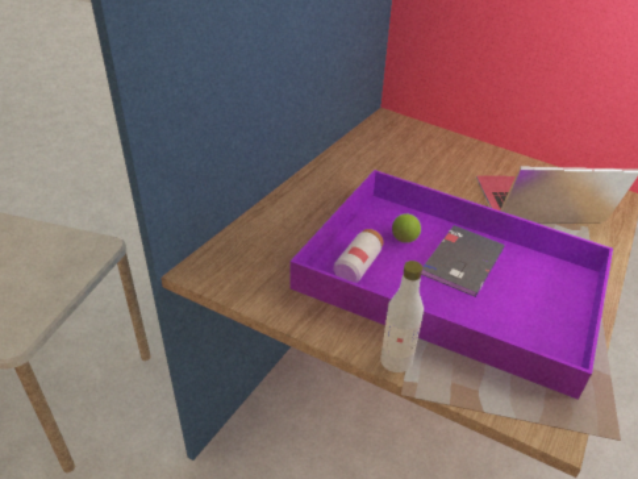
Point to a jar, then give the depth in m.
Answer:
(358, 255), 1.177 m

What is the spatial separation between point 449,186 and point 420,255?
326mm

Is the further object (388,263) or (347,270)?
(388,263)

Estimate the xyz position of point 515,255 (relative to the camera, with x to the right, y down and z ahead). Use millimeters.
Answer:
(460, 38, 1283)

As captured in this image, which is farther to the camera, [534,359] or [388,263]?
[388,263]

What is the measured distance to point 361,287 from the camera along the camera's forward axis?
1.086 m

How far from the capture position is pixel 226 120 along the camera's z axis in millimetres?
1203

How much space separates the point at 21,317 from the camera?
4.604 feet

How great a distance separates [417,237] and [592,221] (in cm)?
50.1

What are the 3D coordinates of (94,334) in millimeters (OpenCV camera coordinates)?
(-702, 305, 1971)

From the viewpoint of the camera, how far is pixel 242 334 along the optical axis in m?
1.603

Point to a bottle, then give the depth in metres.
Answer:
[403,321], 0.938 metres

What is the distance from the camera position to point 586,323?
1.118 meters

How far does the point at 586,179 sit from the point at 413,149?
0.543m

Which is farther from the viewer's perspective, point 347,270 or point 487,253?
point 487,253

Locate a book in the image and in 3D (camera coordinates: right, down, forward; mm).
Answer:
[463, 261], at (324, 48, 1242)

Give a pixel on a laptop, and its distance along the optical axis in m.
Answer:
[558,194], 1.301 m

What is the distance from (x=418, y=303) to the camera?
0.934 metres

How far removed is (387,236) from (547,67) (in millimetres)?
683

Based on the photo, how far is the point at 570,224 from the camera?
4.573 ft

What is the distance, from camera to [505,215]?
1.289 m
